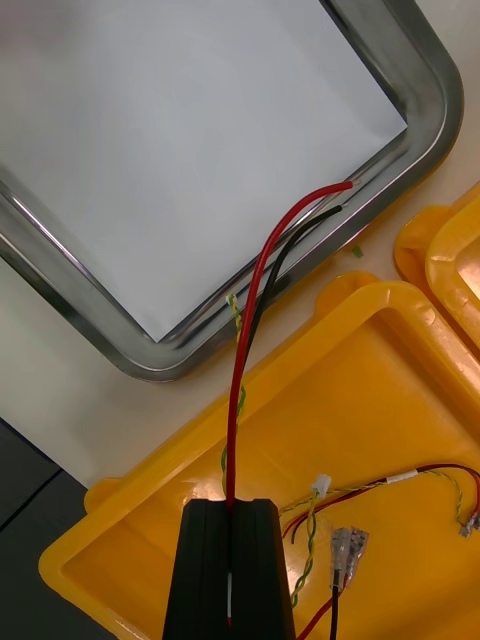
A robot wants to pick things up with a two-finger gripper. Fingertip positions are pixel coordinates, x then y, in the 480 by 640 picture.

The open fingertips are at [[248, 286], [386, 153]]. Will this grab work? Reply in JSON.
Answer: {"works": true}

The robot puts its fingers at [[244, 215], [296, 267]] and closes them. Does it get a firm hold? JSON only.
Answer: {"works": true}

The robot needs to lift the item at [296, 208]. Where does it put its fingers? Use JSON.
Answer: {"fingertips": [[292, 173], [323, 224]]}

